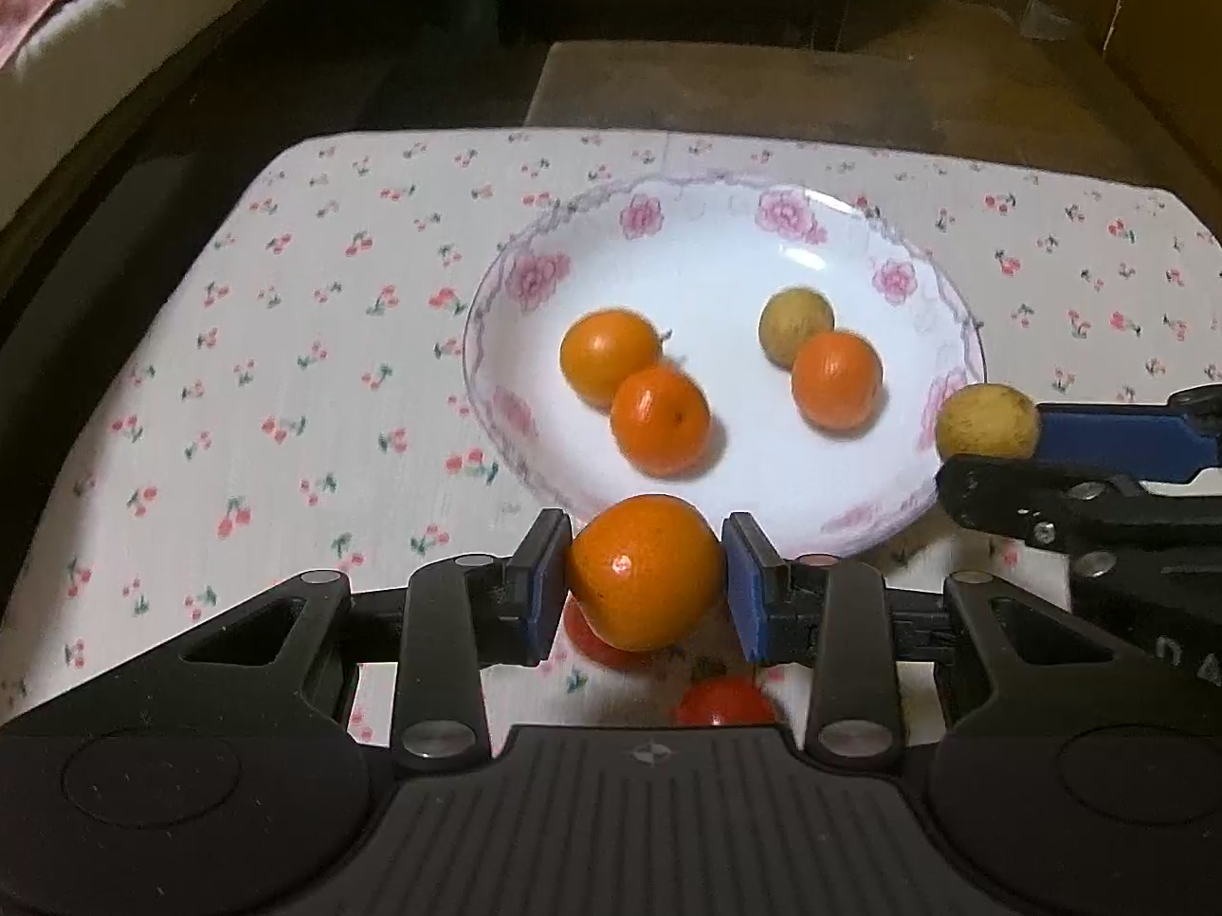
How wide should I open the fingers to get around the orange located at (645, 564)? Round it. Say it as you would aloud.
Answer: three centimetres
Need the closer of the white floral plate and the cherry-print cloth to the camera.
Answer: the cherry-print cloth
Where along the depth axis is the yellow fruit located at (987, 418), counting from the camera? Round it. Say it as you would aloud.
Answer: sixteen centimetres
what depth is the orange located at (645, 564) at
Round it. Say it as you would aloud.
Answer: thirteen centimetres
